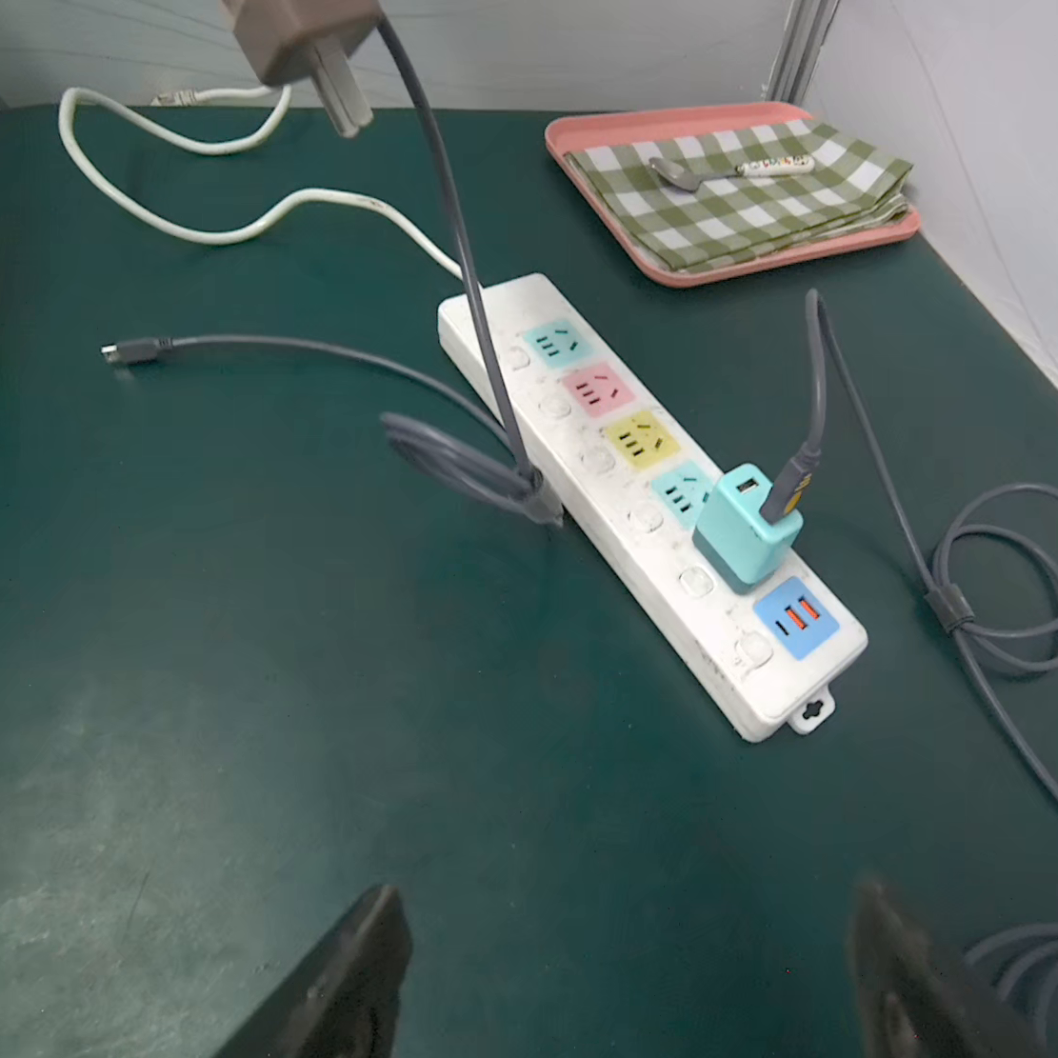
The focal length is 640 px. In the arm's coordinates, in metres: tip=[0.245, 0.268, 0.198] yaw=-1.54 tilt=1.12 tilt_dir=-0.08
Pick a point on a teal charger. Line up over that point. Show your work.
Teal charger: at (742, 541)
Where the gripper would land: (517, 1012)
Offset right in the image ~ 0.085 m
Offset up in the image ~ 0.177 m
Image right, in the arm's axes = (cos(yaw), sin(yaw)) = (cos(-1.54), sin(-1.54)) = (0.031, -1.000)
Image up, in the arm's axes = (-sin(yaw), cos(yaw)) = (1.000, 0.031)
Move = offset right * image right + offset up * image up = 0.085 * (0.031, -1.000) + 0.177 * (1.000, 0.031) = (0.180, -0.080) m
Target = tip + move = (0.245, 0.268) + (0.180, -0.080) = (0.425, 0.188) m
Length of the move = sqrt(0.180**2 + (-0.080)**2) = 0.197 m
Lined up to begin with (within 0.02 m)? 0.197 >= 0.02, so no
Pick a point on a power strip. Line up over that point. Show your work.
Power strip: at (767, 645)
Where the gripper would land: (517, 1012)
Offset right in the image ~ 0.104 m
Offset up in the image ~ 0.141 m
Image right, in the arm's axes = (cos(yaw), sin(yaw)) = (cos(-1.54), sin(-1.54)) = (0.031, -1.000)
Image up, in the arm's axes = (-sin(yaw), cos(yaw)) = (1.000, 0.031)
Move = offset right * image right + offset up * image up = 0.104 * (0.031, -1.000) + 0.141 * (1.000, 0.031) = (0.144, -0.100) m
Target = tip + move = (0.245, 0.268) + (0.144, -0.100) = (0.389, 0.168) m
Length of the move = sqrt(0.144**2 + (-0.100)**2) = 0.175 m
Lined up to begin with (within 0.02 m)? 0.175 >= 0.02, so no
